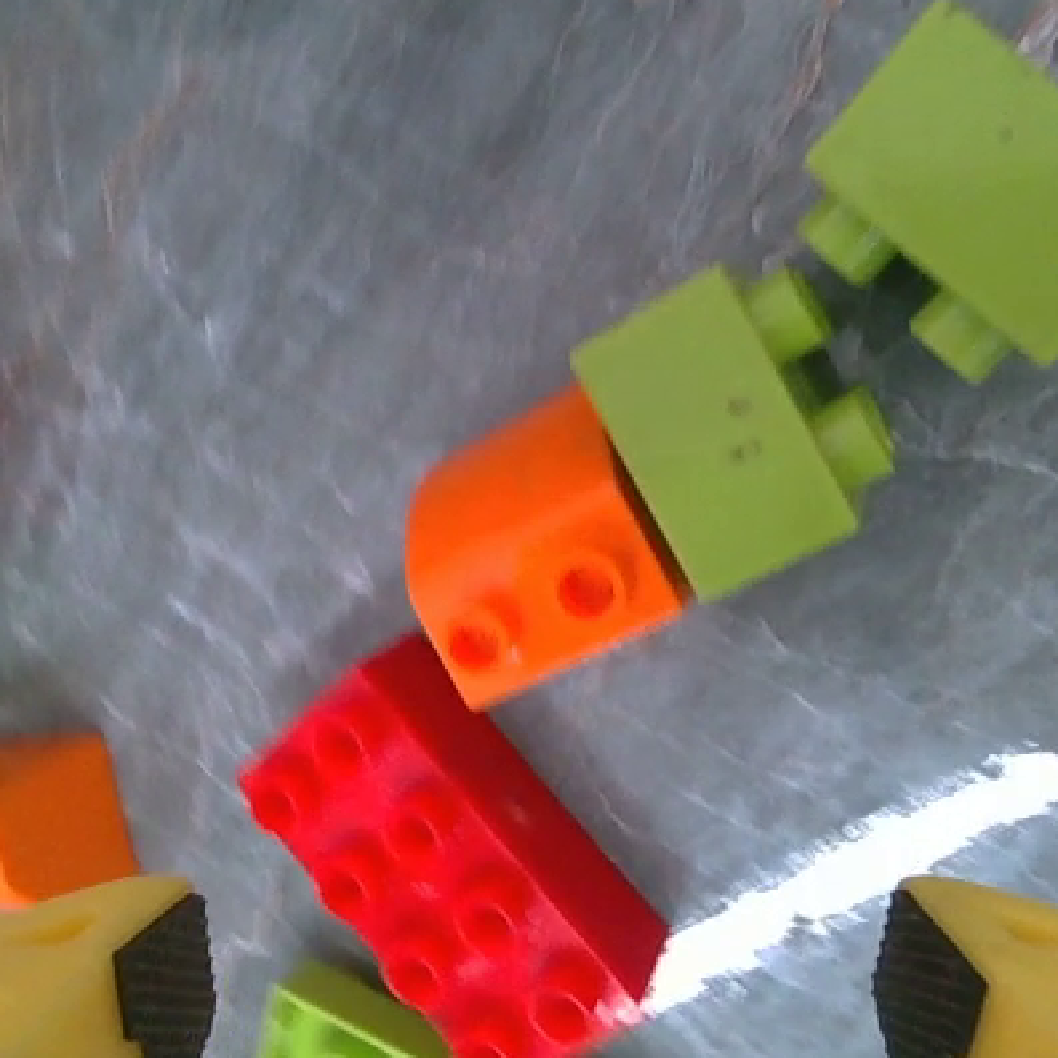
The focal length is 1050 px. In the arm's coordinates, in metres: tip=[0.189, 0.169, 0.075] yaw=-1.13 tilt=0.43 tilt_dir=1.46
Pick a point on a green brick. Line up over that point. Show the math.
Green brick: pixel (963, 166)
Where the gripper would land: (701, 681)
Gap right in the picture ≈ 0.029 m
Gap up in the picture ≈ 0.067 m
Picture right, in the arm's axes = (cos(yaw), sin(yaw)) = (cos(-1.13), sin(-1.13)) = (0.427, -0.904)
Picture up, in the arm's axes = (-sin(yaw), cos(yaw)) = (0.904, 0.427)
Move = gap right × picture right + gap up × picture up = 0.029 × (0.427, -0.904) + 0.067 × (0.904, 0.427) = (0.073, 0.002) m
New position = tip + move = (0.189, 0.169) + (0.073, 0.002) = (0.262, 0.171) m
Distance to move = √(0.073² + 0.002²) = 0.073 m
Already lined up (within 0.02 m)? 0.073 ≥ 0.02, so no
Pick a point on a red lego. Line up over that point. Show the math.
Red lego: pixel (507, 928)
Where the gripper would land: (701, 681)
Gap right in the picture ≈ -0.022 m
Gap up in the picture ≈ -0.034 m
Picture right, in the arm's axes = (cos(yaw), sin(yaw)) = (cos(-1.13), sin(-1.13)) = (0.427, -0.904)
Picture up, in the arm's axes = (-sin(yaw), cos(yaw)) = (0.904, 0.427)
Move = gap right × picture right + gap up × picture up = -0.022 × (0.427, -0.904) + (-0.034) × (0.904, 0.427) = (-0.040, 0.005) m
New position = tip + move = (0.189, 0.169) + (-0.040, 0.005) = (0.149, 0.174) m
Distance to move = √((-0.040)² + 0.005²) = 0.040 m
Already lined up (within 0.02 m)? 0.040 ≥ 0.02, so no
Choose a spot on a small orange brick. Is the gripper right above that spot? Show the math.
Small orange brick: pixel (14, 827)
Where the gripper would land: (701, 681)
Gap right in the picture ≈ -0.108 m
Gap up in the picture ≈ -0.031 m
Picture right, in the arm's axes = (cos(yaw), sin(yaw)) = (cos(-1.13), sin(-1.13)) = (0.427, -0.904)
Picture up, in the arm's axes = (-sin(yaw), cos(yaw)) = (0.904, 0.427)
Move = gap right × picture right + gap up × picture up = -0.108 × (0.427, -0.904) + (-0.031) × (0.904, 0.427) = (-0.074, 0.084) m
New position = tip + move = (0.189, 0.169) + (-0.074, 0.084) = (0.115, 0.253) m
Distance to move = √((-0.074)² + 0.084²) = 0.112 m
Lined up (within 0.02 m)? 0.112 ≥ 0.02, so no
